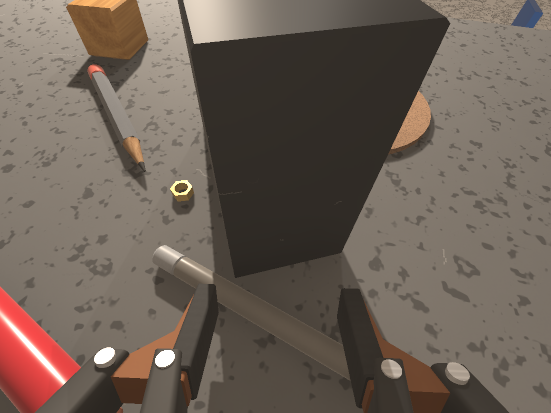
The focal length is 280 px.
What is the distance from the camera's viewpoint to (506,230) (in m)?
0.140

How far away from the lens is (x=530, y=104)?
0.207 metres

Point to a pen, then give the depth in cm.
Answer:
(256, 310), 10.3 cm

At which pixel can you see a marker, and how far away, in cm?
(8, 340), 8.6 cm

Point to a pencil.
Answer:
(116, 114)

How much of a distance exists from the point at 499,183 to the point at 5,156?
27.7 centimetres

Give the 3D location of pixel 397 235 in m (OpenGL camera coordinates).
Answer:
(0.058, -0.014, -0.136)

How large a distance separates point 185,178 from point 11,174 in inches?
3.74

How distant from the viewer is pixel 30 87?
20.1cm

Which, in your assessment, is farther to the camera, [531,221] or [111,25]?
[111,25]

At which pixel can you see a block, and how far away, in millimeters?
(109,23), 207 millimeters

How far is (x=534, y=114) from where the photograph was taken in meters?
0.200

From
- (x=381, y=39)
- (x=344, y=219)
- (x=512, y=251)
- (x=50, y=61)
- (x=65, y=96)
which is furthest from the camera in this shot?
(x=50, y=61)

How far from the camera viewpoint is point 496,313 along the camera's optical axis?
11.5cm

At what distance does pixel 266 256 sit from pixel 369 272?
47 mm

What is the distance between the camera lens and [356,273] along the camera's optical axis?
123 mm

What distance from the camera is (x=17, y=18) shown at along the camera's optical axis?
0.271m

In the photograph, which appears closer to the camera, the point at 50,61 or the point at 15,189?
the point at 15,189

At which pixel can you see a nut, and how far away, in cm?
[180,187], 14.7 cm

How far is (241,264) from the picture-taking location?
110 mm

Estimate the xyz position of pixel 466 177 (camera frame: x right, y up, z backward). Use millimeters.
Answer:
(105, 15, -161)

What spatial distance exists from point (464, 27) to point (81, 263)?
0.367m

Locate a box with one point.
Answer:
(301,101)
